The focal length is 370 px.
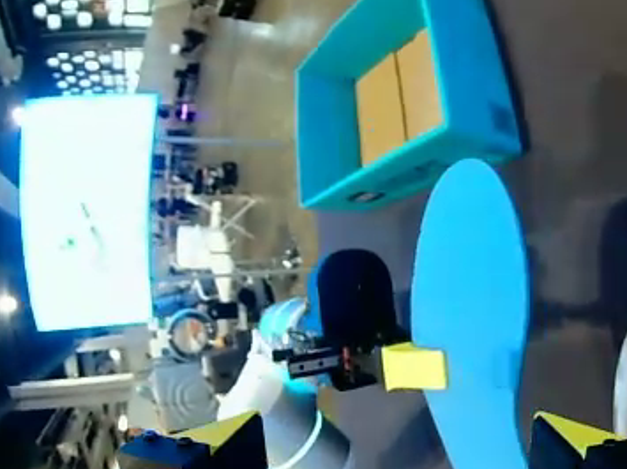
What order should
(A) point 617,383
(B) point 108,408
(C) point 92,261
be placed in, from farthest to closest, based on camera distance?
(B) point 108,408, (C) point 92,261, (A) point 617,383

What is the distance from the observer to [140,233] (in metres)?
1.539

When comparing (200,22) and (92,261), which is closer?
(92,261)

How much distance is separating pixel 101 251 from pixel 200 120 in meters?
5.944

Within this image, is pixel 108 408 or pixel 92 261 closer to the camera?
pixel 92 261

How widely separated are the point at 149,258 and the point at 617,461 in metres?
1.745

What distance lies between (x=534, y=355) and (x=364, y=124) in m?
0.540

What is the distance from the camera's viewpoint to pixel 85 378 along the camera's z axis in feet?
17.778

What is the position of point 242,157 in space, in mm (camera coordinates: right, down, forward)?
(-938, -996, 4723)

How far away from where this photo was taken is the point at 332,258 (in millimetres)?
300

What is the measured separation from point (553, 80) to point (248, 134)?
4331 mm

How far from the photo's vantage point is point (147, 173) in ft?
4.870

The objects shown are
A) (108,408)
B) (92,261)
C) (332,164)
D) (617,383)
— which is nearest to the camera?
(617,383)

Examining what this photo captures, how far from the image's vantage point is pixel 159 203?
5.791 m

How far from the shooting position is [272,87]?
3791 millimetres

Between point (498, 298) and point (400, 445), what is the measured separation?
61.9 cm

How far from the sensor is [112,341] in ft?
18.461

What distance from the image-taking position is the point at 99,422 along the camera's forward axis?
556.1cm

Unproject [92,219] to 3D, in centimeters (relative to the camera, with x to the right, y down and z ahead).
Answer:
(-97.2, -9.6, 142.1)

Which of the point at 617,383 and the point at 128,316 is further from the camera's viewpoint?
the point at 128,316

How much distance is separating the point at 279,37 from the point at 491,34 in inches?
152.70

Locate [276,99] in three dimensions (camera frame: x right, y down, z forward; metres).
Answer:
(-0.430, -1.390, 3.678)

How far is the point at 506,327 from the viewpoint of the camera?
0.151 metres
